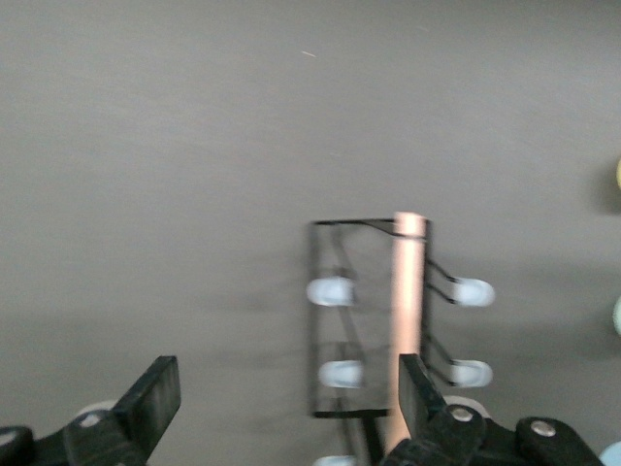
(1) Work out which of the rod seen at (409,291) and the spot at (444,448) is closer to the camera.
Solution: the spot at (444,448)
(2) What is the distance between the camera and the spot at (476,214)? (in centimetres)
Solution: 42.8 cm
(3) Distance of the spot at (399,94) from the lens? (in centimetres)
Solution: 41.8 cm
(4) Depth reading at the spot at (318,179)? (in centimetres)
Solution: 42.3 cm
